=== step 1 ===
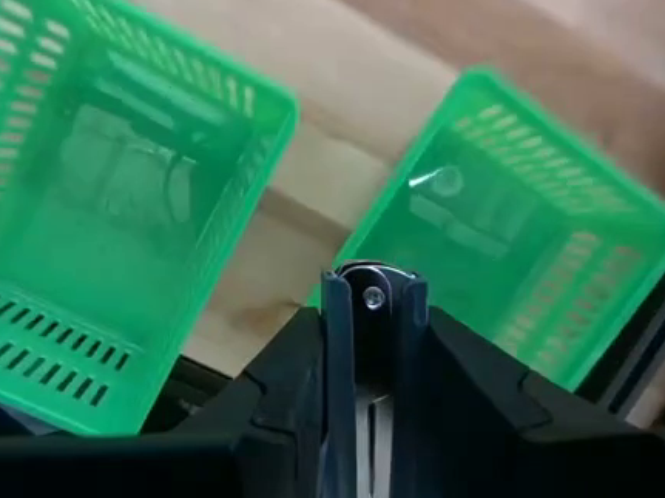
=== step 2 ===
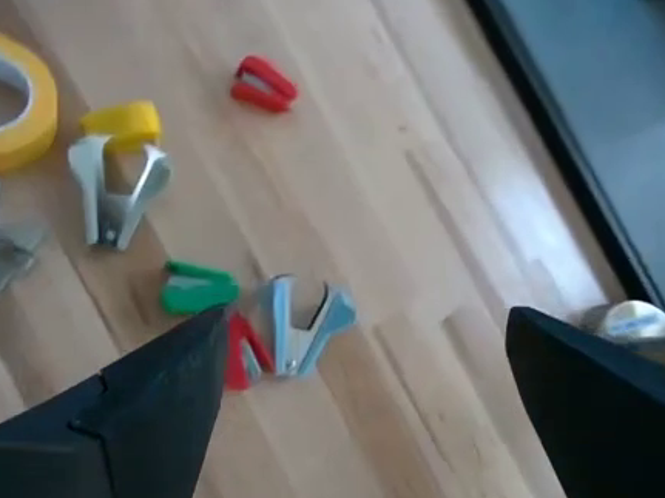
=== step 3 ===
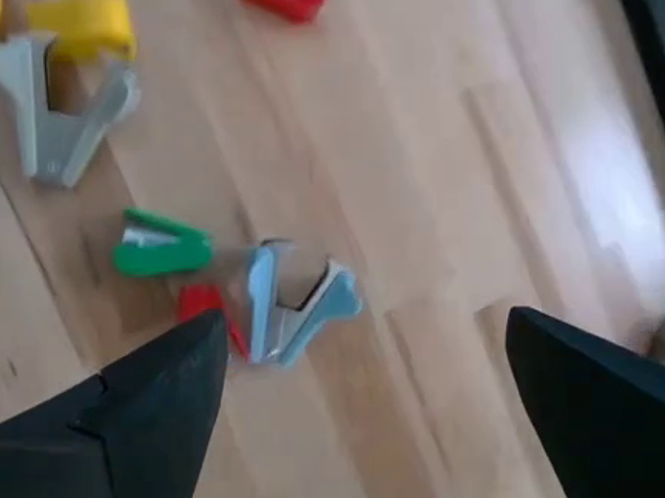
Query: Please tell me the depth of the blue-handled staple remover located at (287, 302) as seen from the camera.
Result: 23.3 cm
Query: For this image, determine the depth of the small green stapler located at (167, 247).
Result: 20.3 cm
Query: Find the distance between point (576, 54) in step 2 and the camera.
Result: 200.2 cm
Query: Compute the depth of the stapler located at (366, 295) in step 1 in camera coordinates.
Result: 9.5 cm
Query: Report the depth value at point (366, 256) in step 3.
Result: 25.2 cm
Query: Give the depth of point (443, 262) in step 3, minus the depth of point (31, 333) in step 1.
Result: 4.7 cm
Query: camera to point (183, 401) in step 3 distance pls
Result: 8.1 cm
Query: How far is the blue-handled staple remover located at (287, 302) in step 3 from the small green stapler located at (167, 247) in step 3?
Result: 6.1 cm
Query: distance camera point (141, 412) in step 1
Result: 20.4 cm
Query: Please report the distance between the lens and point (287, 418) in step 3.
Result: 23.5 cm
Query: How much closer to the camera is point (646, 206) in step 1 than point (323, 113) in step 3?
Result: 5.3 cm
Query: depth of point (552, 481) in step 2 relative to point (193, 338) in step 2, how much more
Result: 26.5 cm
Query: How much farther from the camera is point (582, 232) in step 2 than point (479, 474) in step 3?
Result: 15.6 cm
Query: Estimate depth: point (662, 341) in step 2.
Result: 36.7 cm
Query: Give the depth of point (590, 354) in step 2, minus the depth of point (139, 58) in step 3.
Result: -13.7 cm
